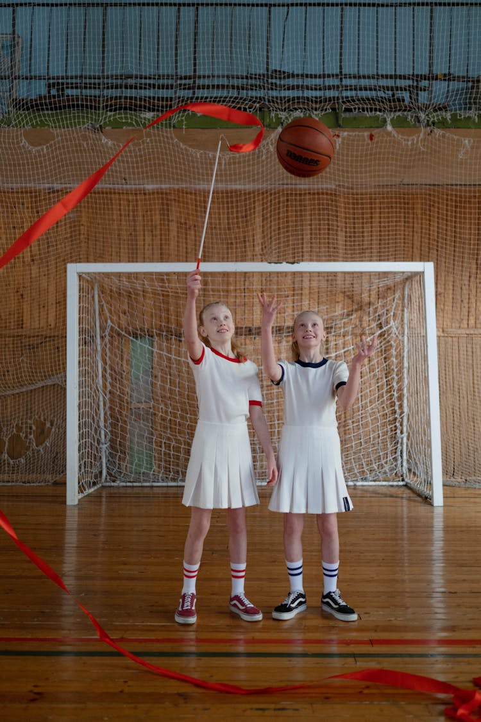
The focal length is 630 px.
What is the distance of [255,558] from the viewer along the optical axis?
348cm

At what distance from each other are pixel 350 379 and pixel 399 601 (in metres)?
1.03

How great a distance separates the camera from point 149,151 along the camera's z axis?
18.6ft

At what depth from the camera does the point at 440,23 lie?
20.0 feet

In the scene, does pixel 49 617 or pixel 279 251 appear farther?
pixel 279 251

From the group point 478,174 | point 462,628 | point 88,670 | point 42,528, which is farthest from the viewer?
point 478,174

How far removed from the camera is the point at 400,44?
619cm

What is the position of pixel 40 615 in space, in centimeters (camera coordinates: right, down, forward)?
(-82, 104, 257)

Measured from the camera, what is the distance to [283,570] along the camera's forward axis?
324 cm

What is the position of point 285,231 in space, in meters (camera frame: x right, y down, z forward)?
(0.46, -1.32, 6.42)

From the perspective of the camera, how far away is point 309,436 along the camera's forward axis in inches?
103

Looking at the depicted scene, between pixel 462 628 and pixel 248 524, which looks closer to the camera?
pixel 462 628

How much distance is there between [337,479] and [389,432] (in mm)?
3697

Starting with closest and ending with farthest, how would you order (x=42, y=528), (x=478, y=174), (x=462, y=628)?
(x=462, y=628), (x=42, y=528), (x=478, y=174)

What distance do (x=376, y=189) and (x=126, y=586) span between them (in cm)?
484

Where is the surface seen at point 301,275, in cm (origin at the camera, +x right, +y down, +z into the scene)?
(61, -86, 635)

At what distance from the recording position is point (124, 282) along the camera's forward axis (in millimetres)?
6020

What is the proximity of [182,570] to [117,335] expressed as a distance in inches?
135

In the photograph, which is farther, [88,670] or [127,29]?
[127,29]

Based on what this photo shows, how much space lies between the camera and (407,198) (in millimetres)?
6406

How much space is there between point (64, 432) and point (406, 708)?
4942 millimetres

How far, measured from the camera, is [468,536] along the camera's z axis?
12.9 ft

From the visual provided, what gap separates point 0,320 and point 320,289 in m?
3.27
